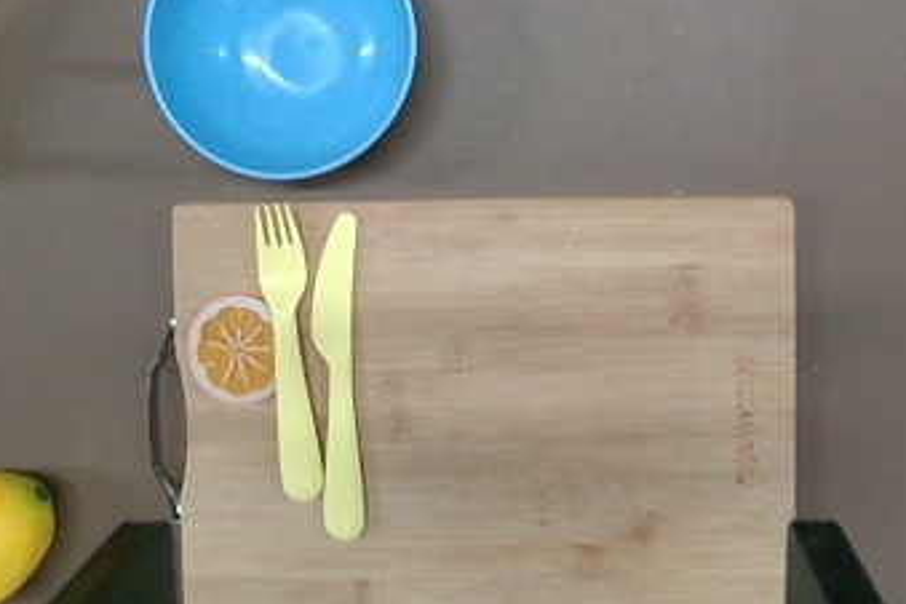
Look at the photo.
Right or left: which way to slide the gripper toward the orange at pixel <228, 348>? Left
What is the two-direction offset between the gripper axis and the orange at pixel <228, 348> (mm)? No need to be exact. 160 millimeters to the left; 75 millimeters down
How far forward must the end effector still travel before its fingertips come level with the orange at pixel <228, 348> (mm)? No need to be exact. 378 millimeters
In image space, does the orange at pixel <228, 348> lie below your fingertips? No
